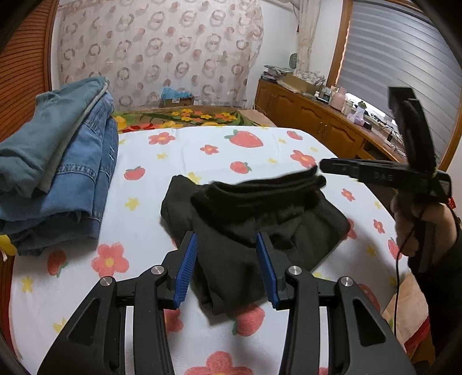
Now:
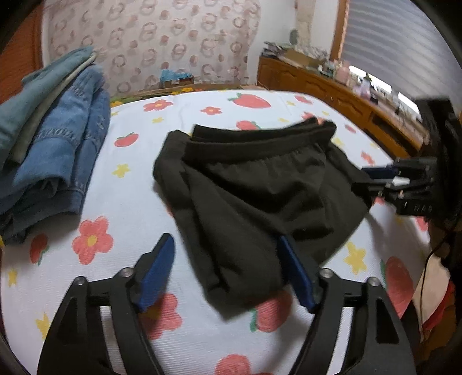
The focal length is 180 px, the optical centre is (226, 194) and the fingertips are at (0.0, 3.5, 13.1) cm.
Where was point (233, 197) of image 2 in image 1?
[226, 240]
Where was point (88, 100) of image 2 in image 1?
[102, 134]
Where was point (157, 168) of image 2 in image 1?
[165, 208]
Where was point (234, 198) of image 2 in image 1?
[227, 241]
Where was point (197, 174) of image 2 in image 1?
[197, 219]
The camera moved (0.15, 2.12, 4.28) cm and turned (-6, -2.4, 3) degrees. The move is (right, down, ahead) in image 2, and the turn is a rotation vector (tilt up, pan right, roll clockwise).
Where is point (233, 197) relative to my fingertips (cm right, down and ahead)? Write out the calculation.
In image 1: (226, 240)
Lens distortion: too large to triangulate
Depth by eye: about 12.2 cm
Right of the camera = (x - centre x) * depth / focal length = (233 - 226) * 12.2 / 180 = 0.5 cm
Down from the camera = (y - centre y) * depth / focal length = (197 - 194) * 12.2 / 180 = 0.2 cm
Offset = (right, down, depth) - fingertips = (0.5, 0.2, 12.2) - (0.0, 3.5, 13.1) = (0.5, -3.3, -0.9) cm
Between the fingers? no
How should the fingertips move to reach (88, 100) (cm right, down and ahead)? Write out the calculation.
In image 1: (102, 134)
Lens distortion: too large to triangulate
Depth by eye: about 14.3 cm
Right of the camera: about -16.4 cm
Down from the camera: about -11.2 cm
Offset = (right, down, depth) - fingertips = (-16.4, -11.2, 14.3) - (0.0, 3.5, 13.1) = (-16.4, -14.7, 1.2) cm
Between the fingers? no
